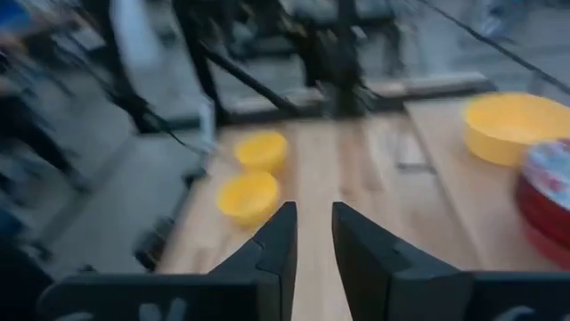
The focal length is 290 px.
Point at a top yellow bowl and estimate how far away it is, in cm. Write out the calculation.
Pixel: (260, 151)
Edge pixels: (235, 147), (286, 153)
Size in pixels = √((286 - 235)² + (153 - 147)²) = 51 px
Actual size ≈ 12.2 cm
Depth = focal length × actual size / size in pixels = 290 × 12.2 / 51 = 69.4 cm
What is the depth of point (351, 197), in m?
0.558
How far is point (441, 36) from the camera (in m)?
3.241
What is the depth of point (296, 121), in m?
0.806
